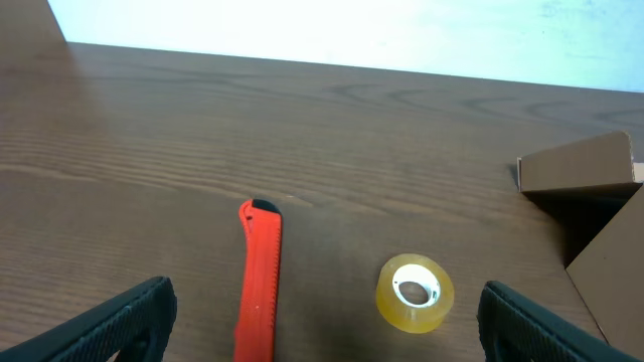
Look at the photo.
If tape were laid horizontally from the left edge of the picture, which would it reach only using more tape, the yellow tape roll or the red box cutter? the yellow tape roll
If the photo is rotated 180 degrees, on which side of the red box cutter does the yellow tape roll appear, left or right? left
